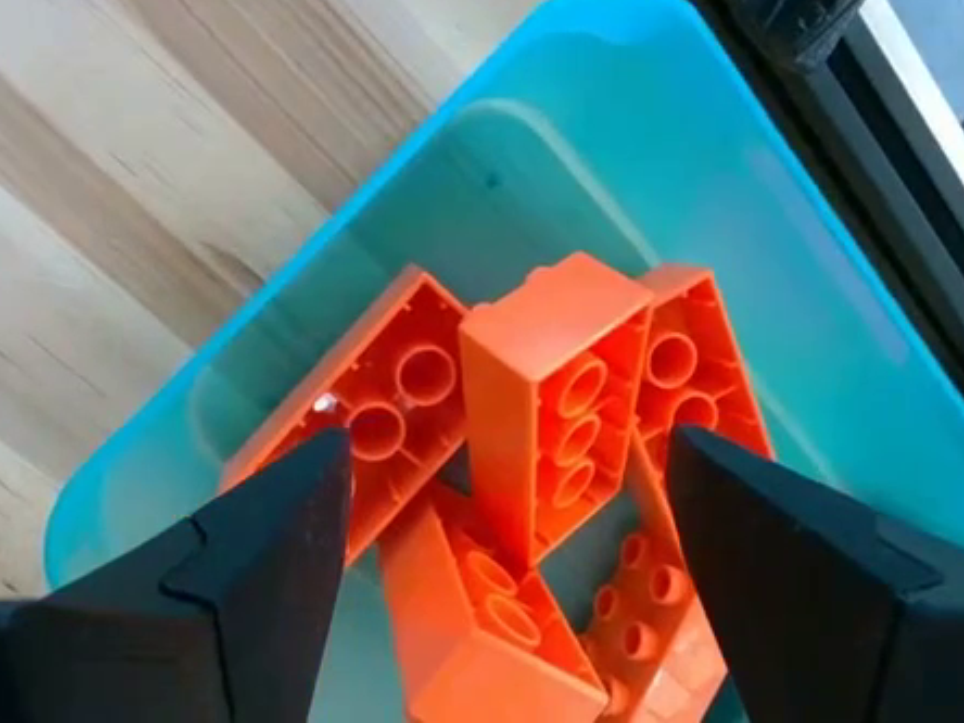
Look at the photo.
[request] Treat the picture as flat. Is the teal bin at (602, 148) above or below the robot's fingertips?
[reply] Above
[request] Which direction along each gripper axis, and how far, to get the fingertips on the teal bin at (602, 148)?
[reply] 2.6 centimetres right, then 3.8 centimetres up, then 8.0 centimetres forward
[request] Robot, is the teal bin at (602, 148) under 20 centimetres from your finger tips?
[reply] Yes
